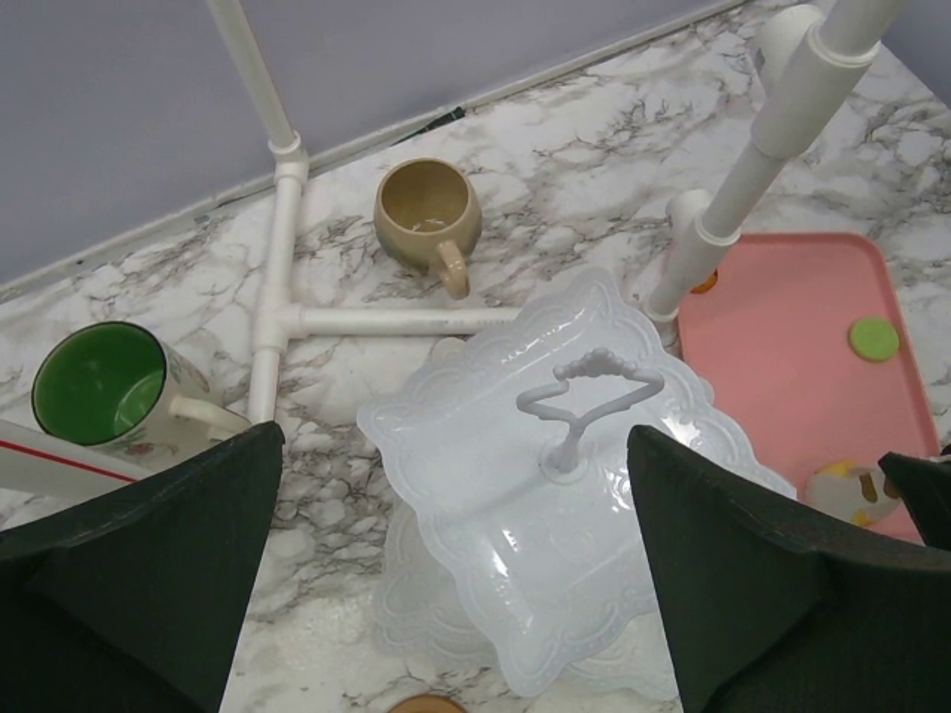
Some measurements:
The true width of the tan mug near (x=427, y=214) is 98mm.
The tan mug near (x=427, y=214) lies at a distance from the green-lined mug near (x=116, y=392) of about 326mm.
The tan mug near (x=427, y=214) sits 580mm from the camera.
